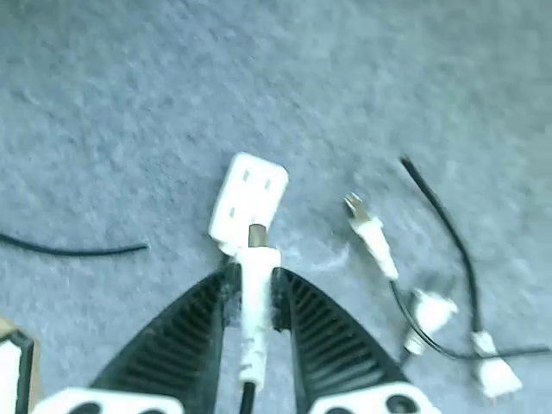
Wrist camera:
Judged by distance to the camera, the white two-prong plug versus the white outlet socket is closer.
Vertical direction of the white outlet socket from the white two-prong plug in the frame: up
